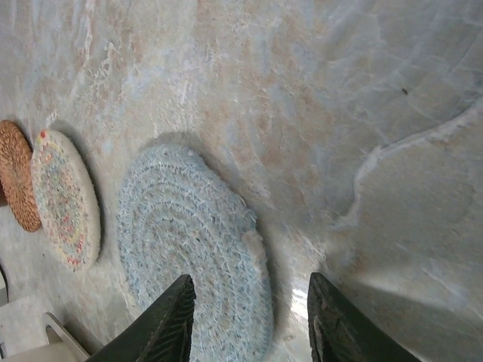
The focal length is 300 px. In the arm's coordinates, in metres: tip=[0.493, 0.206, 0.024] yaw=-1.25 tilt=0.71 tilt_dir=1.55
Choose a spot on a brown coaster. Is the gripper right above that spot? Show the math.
Brown coaster: pixel (16, 154)
Where the gripper would land: (264, 278)
Offset right in the picture ≈ -0.273 m
Offset up in the picture ≈ 0.020 m
Picture right, in the arm's axes = (cos(yaw), sin(yaw)) = (cos(-1.25), sin(-1.25)) = (0.315, -0.949)
Picture up, in the arm's axes = (-sin(yaw), cos(yaw)) = (0.949, 0.315)
Move = offset right × picture right + offset up × picture up = -0.273 × (0.315, -0.949) + 0.020 × (0.949, 0.315) = (-0.067, 0.265) m
Goal = tip + move = (0.493, 0.206) + (-0.067, 0.265) = (0.426, 0.471) m
Length of the move = √((-0.067)² + 0.265²) = 0.273 m
Lined up (within 0.02 m)? 0.273 ≥ 0.02, so no
